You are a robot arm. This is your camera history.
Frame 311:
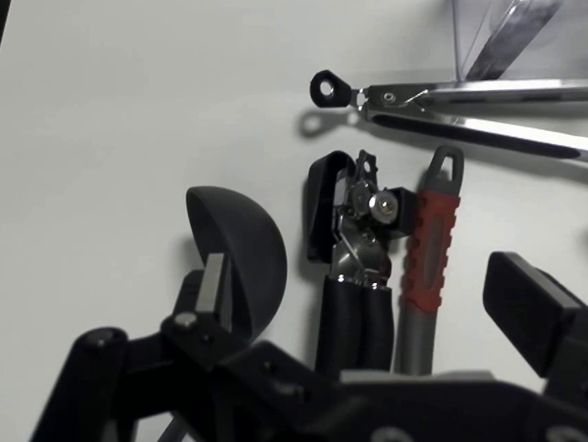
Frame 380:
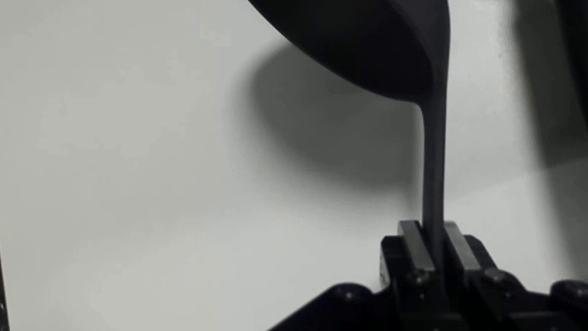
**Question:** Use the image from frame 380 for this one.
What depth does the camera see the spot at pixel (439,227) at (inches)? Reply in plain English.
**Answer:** Looking through the camera, the spot at pixel (439,227) is about 6.0 inches away.

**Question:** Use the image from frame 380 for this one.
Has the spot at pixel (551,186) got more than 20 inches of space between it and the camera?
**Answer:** No.

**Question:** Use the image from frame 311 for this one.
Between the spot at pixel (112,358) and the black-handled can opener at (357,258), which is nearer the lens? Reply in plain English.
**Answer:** Of the black-handled can opener at (357,258) and the spot at pixel (112,358), nearest the camera position is the spot at pixel (112,358).

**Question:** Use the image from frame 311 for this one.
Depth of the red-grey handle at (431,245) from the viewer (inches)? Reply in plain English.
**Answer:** The red-grey handle at (431,245) is at a depth of 10.9 inches.

